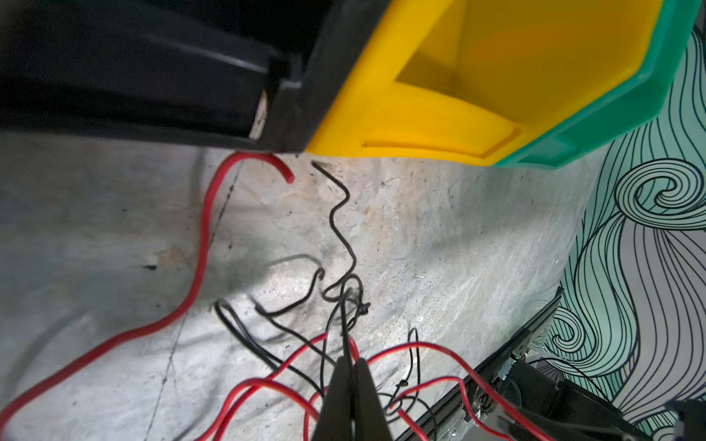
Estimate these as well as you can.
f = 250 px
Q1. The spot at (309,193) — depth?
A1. 11.6 cm

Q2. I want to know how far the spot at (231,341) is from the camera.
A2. 11.3 cm

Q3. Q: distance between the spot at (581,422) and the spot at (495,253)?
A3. 23.2 cm

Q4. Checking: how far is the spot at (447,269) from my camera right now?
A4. 21.5 cm

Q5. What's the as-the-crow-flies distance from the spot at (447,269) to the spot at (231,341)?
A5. 17.3 cm

